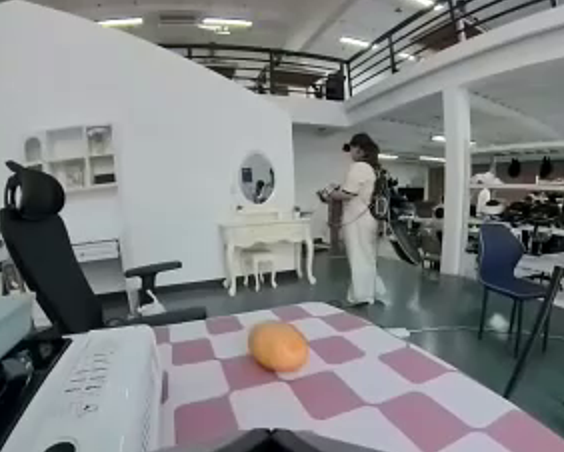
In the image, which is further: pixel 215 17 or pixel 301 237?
pixel 215 17

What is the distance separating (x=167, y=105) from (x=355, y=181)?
2191mm

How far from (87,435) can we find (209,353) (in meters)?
0.29

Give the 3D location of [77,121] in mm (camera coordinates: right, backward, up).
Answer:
(-2121, -2841, 1186)

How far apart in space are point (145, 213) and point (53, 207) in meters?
2.37

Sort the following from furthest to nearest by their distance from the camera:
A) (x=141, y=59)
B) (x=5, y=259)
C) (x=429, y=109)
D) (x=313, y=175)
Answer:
(x=313, y=175) > (x=429, y=109) > (x=141, y=59) > (x=5, y=259)

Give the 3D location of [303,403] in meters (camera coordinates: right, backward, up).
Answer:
(0.024, -0.293, -0.192)

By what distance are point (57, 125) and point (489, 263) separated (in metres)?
4.07

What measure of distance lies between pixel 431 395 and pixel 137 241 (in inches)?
131.73

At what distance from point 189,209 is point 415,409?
3.33 meters

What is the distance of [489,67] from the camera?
2.85 metres

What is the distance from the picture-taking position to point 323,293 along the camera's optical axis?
10.485ft

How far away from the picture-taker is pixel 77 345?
27.5 cm

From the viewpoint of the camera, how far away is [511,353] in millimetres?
1627

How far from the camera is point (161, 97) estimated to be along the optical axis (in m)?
3.18

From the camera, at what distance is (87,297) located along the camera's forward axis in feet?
3.18

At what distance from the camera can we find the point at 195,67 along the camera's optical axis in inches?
130.87

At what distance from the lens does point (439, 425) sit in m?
0.24

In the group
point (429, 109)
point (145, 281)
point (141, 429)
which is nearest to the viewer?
point (141, 429)

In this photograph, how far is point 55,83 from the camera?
2732mm

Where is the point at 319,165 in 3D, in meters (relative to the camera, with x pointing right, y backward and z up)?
(0.769, -6.412, 1.288)

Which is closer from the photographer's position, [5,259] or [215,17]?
[5,259]

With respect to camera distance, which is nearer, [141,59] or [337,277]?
[141,59]
